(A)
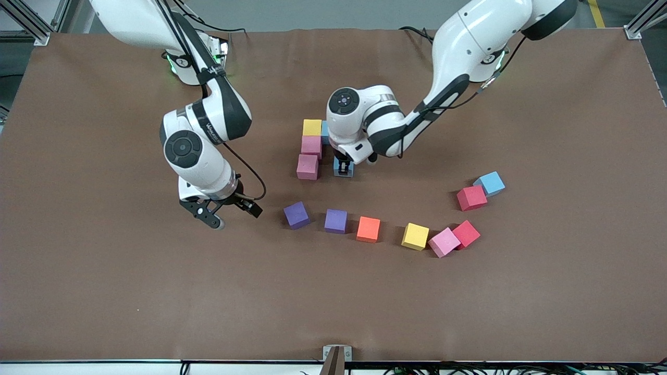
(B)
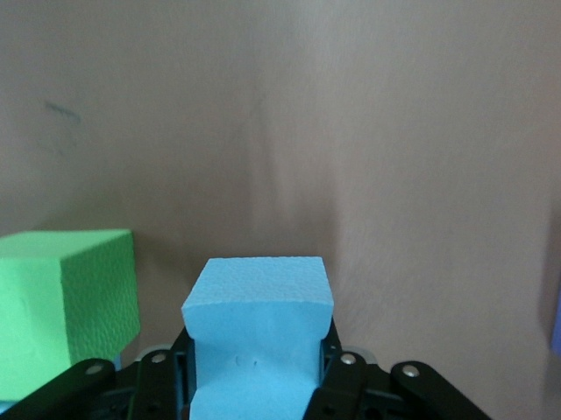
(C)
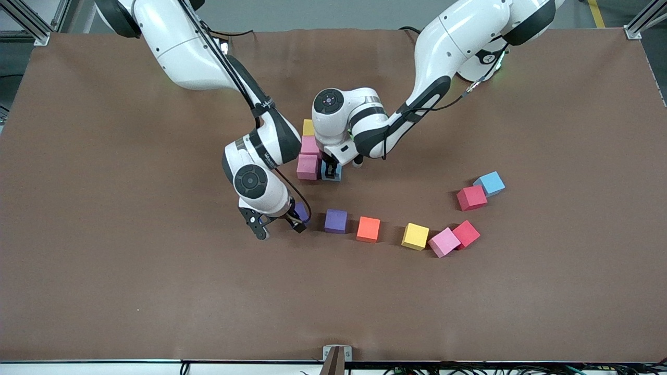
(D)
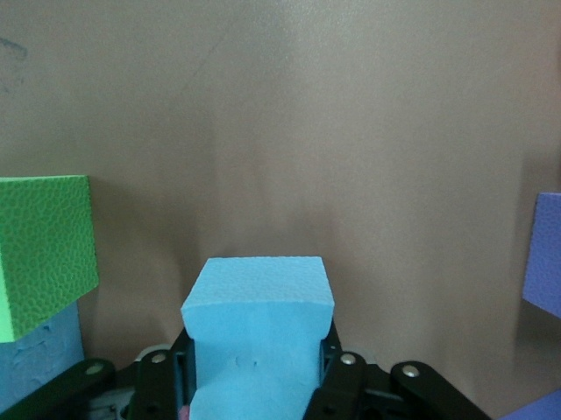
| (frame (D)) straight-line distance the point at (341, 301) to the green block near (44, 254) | 5.7 in |
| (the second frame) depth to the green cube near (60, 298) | 5.2 in |
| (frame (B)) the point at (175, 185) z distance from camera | 7.2 in |
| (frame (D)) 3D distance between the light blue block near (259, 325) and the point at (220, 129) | 3.9 in |
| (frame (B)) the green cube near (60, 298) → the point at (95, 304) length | 0.8 in |
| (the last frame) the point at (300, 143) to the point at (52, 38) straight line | 5.2 in |
